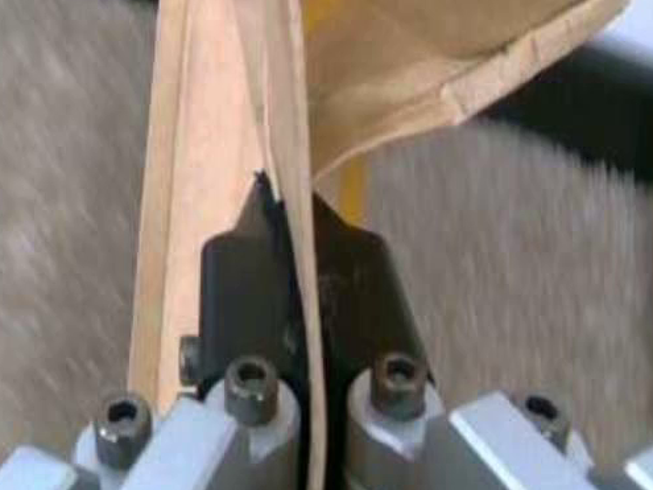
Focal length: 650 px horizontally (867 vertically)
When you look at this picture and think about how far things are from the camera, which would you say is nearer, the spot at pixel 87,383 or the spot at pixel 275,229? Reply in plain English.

The spot at pixel 87,383 and the spot at pixel 275,229 differ in depth, and the closer of them is the spot at pixel 275,229.

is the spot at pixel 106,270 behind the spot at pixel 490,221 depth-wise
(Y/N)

N

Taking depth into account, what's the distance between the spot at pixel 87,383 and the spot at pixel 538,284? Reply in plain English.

The spot at pixel 87,383 and the spot at pixel 538,284 are 7.5 inches apart.

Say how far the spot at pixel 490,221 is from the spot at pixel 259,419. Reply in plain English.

From the spot at pixel 490,221 to the spot at pixel 259,419 it is 8.6 inches.

